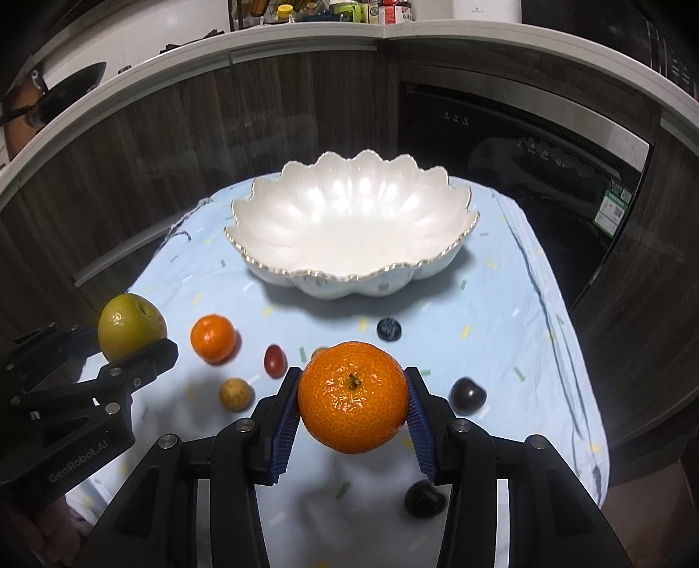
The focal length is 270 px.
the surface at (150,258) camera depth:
56.7cm
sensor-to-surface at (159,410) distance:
18.5cm
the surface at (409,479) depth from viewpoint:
14.8cm
